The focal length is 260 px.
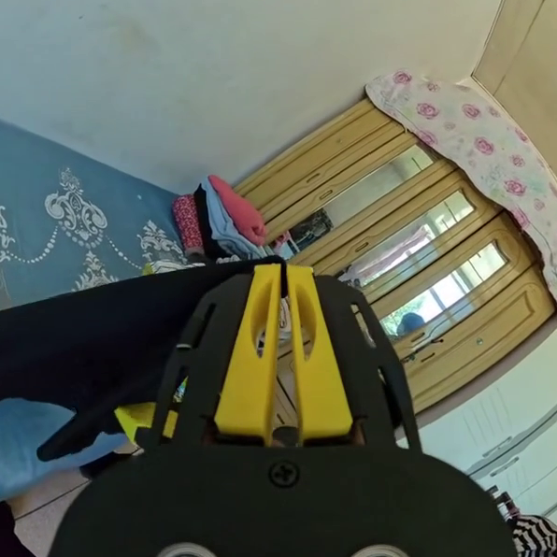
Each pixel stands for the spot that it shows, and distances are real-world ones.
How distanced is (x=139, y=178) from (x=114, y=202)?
352 millimetres

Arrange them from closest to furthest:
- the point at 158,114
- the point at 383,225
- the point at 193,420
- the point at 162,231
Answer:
the point at 193,420, the point at 158,114, the point at 162,231, the point at 383,225

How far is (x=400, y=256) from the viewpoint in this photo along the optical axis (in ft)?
4.636

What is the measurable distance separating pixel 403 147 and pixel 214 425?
1.719 m

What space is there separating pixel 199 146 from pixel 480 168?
1.611 m

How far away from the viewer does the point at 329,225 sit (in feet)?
5.100

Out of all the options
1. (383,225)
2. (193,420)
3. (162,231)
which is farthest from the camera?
(383,225)

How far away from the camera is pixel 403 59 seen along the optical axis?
4.096 feet

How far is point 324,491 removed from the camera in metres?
0.043

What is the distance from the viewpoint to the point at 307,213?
1533 mm

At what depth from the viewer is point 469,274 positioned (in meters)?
1.292

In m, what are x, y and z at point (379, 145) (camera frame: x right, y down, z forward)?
(0.615, -0.812, 1.398)

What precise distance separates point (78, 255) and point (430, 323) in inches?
65.92

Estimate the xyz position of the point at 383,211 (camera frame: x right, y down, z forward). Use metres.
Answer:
(0.612, -0.390, 1.420)

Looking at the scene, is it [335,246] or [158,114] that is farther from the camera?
[335,246]

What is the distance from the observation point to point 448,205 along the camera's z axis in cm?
132.3

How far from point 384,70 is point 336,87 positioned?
0.403 meters

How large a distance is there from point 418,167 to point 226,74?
1190 mm

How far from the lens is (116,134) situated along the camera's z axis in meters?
0.891

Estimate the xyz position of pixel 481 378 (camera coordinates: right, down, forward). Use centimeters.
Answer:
(121.9, 60.9, 121.2)

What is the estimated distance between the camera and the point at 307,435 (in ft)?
0.200

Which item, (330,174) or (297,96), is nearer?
(297,96)

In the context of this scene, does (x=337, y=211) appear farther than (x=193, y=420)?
Yes
